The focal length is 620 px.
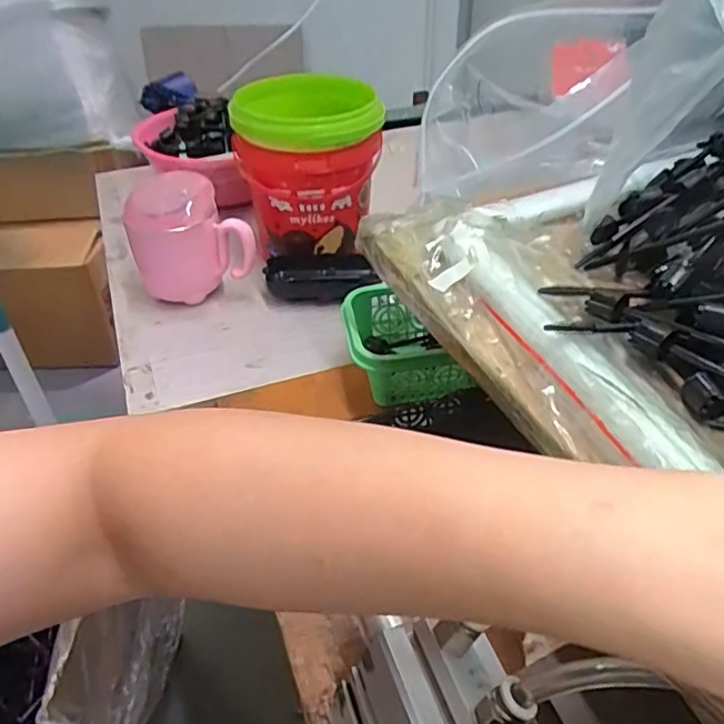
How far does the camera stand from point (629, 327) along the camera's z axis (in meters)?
0.277

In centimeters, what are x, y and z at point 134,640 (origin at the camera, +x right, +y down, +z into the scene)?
(-27.9, 34.2, 76.5)

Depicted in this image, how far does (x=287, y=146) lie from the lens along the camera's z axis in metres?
0.522

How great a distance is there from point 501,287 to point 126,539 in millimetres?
208

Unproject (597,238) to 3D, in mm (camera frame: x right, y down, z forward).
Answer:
(131, -69, 346)

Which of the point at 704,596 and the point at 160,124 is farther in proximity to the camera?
the point at 160,124

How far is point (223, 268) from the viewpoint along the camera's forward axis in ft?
1.816

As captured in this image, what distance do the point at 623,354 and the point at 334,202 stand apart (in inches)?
13.18

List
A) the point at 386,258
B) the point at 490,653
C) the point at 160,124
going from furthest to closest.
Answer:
the point at 160,124, the point at 386,258, the point at 490,653

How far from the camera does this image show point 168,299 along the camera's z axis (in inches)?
22.64

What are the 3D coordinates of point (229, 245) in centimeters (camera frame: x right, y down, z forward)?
(-11.9, -10.4, 56.1)

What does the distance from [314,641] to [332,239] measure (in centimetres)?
36.1

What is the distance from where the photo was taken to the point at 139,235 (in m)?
0.529

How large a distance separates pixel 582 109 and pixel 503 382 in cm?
25.6

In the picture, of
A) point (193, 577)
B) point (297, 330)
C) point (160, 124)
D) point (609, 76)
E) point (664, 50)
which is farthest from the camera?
point (160, 124)

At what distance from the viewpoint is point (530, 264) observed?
1.102 feet

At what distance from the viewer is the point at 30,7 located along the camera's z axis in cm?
137.2

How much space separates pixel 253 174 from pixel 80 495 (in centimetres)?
42.9

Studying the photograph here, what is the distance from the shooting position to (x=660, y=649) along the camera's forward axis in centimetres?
13.3

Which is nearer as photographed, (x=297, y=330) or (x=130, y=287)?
(x=297, y=330)

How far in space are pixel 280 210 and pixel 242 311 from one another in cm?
9.7

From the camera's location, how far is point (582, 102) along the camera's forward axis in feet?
1.423

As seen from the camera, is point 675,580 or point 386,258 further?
point 386,258
